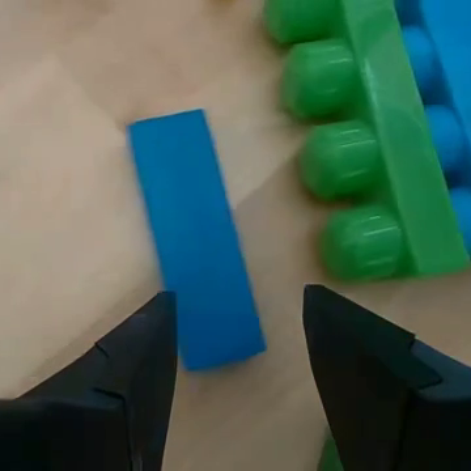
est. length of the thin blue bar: 9.0 centimetres
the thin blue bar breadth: 2.9 centimetres
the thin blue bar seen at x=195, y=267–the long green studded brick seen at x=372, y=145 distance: 7.3 centimetres
